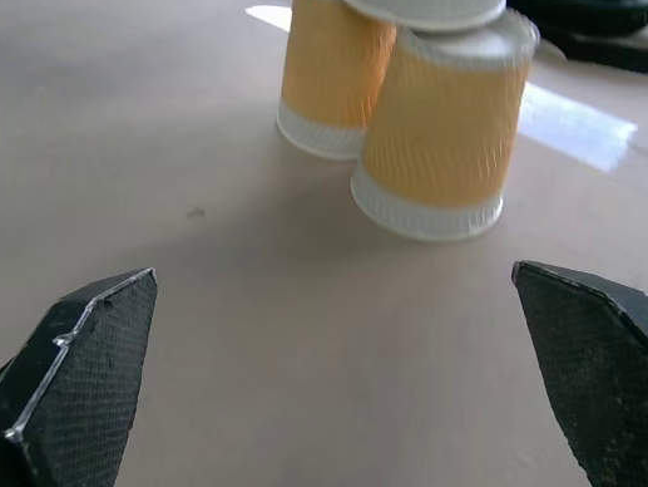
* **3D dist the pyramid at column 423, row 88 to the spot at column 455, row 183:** 0.041 m
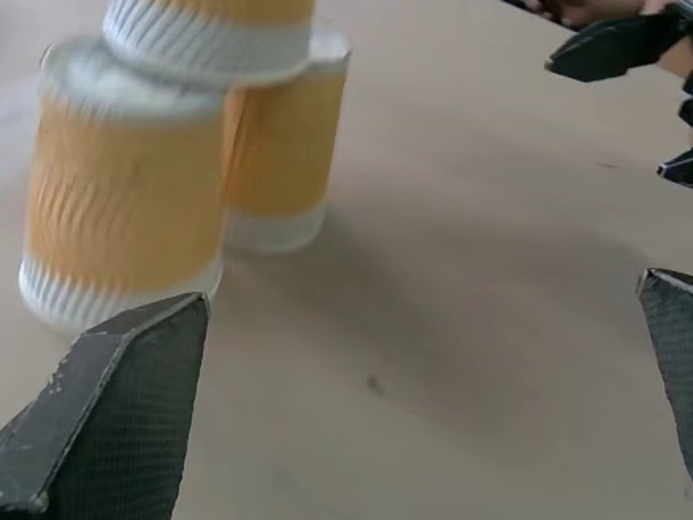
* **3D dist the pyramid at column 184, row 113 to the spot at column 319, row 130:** 0.074 m
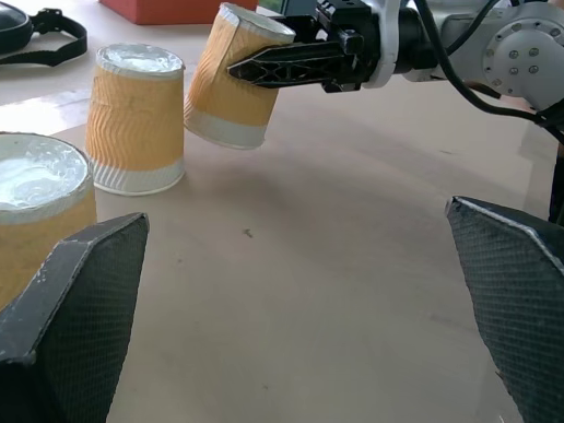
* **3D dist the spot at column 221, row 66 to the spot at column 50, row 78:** 0.213 m
